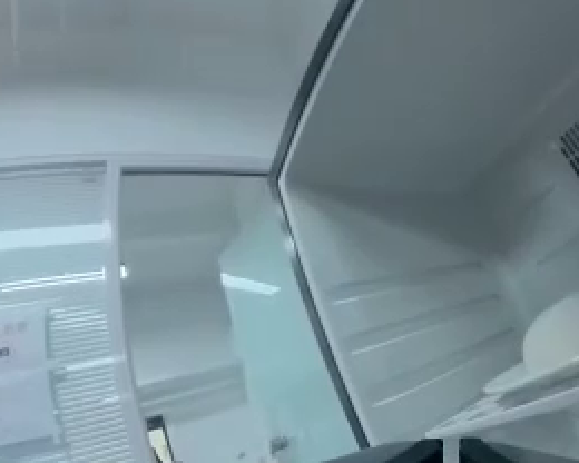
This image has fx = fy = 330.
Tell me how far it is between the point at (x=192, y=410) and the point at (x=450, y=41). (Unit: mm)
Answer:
1625 mm
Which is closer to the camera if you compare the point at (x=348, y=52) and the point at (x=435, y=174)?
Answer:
the point at (x=348, y=52)
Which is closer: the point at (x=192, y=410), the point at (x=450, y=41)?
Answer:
the point at (x=450, y=41)
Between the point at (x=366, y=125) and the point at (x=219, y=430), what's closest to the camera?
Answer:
the point at (x=366, y=125)
